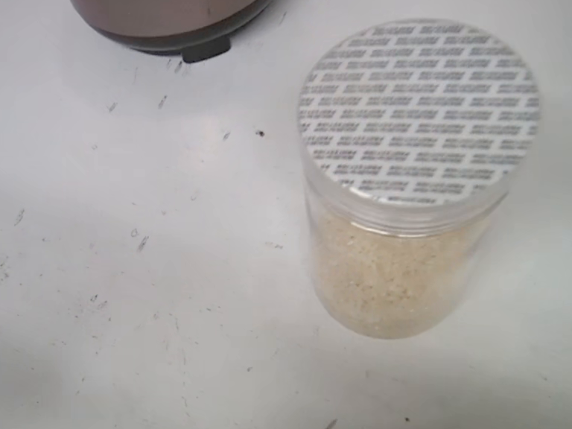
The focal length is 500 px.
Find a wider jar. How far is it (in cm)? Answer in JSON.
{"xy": [419, 106], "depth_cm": 18.0}
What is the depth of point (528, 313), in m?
0.264
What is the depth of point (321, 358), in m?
0.273
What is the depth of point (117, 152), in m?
0.366
